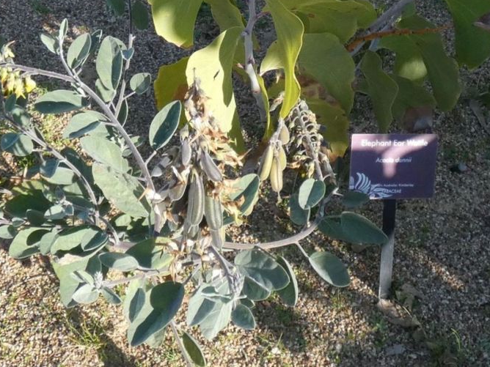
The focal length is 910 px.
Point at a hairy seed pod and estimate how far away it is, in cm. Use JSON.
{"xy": [195, 200], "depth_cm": 100.6}
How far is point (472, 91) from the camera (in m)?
1.687
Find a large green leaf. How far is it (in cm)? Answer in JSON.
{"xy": [285, 43], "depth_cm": 119.9}
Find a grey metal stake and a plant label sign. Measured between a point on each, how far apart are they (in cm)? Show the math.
Grey metal stake: pixel (387, 248), depth ≈ 136.6 cm
Plant label sign: pixel (394, 165), depth ≈ 132.7 cm
Difference across the image ≈ 12.7 cm
Depth difference = 136.6 - 132.7 = 3.9 cm
Total distance = √(difference across the image² + depth difference²) = √(12.7² + 3.9²) = 13.3 cm
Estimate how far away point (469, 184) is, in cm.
155.9
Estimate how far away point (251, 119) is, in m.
1.651
